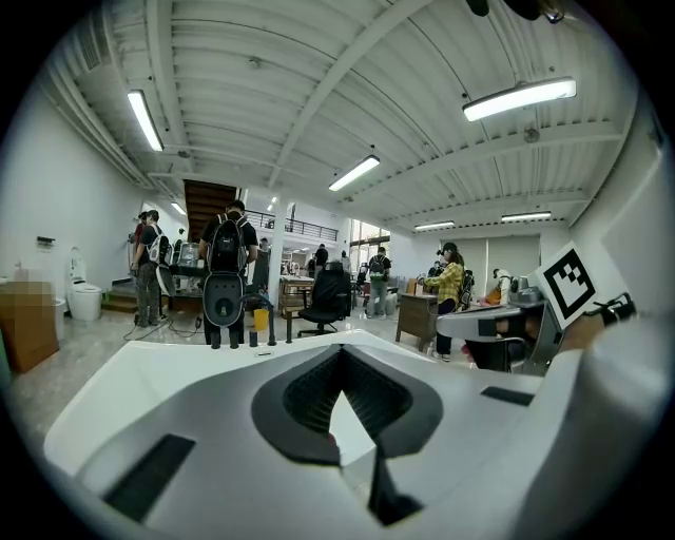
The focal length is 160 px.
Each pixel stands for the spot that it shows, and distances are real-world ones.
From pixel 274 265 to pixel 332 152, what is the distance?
94.46 inches

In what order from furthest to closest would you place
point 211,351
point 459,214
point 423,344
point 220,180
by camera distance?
point 459,214 > point 220,180 > point 423,344 > point 211,351

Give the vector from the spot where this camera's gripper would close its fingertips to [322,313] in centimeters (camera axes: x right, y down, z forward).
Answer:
(-20.0, 53.5, 186.1)

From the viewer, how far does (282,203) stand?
3.275m

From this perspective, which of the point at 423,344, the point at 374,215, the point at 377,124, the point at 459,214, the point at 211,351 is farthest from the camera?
the point at 374,215

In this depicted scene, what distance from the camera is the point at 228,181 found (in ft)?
8.480

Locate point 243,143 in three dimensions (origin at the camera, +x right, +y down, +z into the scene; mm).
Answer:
(-1465, -1929, 1889)

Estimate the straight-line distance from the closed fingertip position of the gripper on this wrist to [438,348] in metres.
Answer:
2.187

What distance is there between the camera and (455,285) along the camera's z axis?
1.610 metres

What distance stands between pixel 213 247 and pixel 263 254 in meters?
2.442

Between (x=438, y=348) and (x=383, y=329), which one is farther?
(x=383, y=329)

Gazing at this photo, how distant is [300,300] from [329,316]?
1.541m

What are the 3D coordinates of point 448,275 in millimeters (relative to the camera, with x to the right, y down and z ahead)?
(1276, 94, 1605)

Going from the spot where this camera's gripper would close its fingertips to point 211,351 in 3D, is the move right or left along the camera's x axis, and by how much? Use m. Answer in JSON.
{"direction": "left", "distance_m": 0.609}

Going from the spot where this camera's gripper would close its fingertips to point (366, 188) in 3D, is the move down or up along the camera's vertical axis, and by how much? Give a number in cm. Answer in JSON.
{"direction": "up", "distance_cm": 175.3}

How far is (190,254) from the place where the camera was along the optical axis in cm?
291.5

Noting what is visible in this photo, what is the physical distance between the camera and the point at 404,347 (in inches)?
79.73

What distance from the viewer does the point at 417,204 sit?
3.548 meters

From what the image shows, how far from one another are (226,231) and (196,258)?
9.624ft

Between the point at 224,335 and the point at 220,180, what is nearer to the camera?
the point at 224,335

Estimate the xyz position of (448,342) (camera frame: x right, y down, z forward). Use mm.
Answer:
(1336, 897, 1577)

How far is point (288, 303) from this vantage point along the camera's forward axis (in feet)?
9.943

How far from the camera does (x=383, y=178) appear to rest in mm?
2740

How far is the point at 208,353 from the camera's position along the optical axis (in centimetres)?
57.8

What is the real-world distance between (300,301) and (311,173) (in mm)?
2579

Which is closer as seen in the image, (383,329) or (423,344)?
(423,344)

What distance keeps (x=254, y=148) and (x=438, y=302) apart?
3.483m
